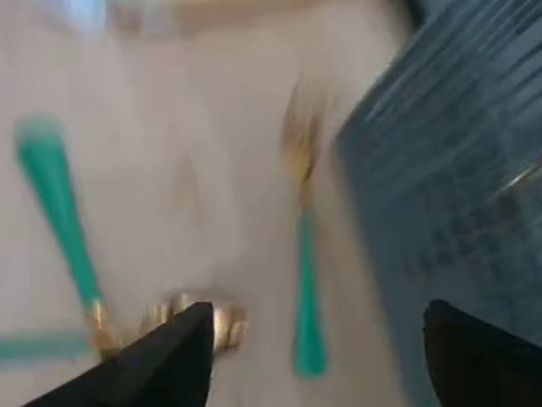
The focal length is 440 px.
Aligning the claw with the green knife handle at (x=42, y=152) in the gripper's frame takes 13 cm to the left and 2 cm up.
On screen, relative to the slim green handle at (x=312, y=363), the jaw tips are higher.
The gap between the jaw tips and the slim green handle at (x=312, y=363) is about 15 cm.
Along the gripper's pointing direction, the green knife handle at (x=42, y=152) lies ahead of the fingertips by 14 cm.
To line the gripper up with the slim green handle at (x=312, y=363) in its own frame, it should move 1 cm to the right and 9 cm down.
